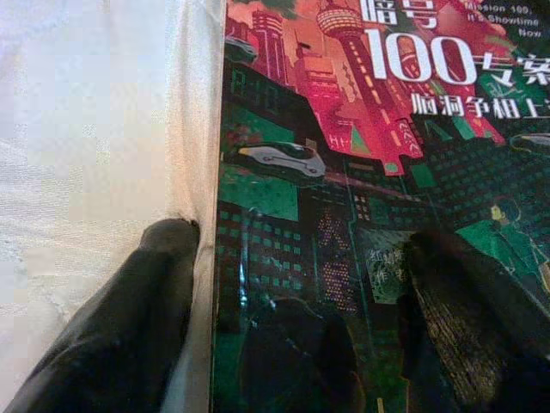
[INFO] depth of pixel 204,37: 5 in
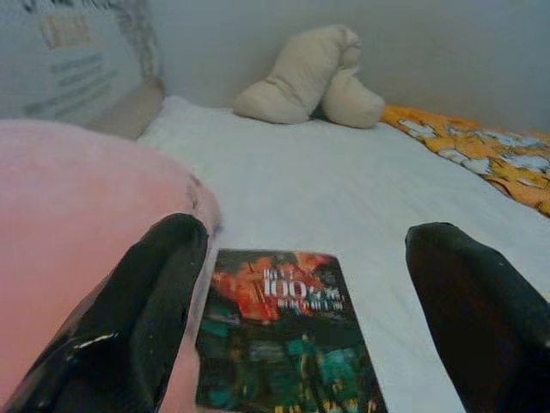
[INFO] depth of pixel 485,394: 3 in
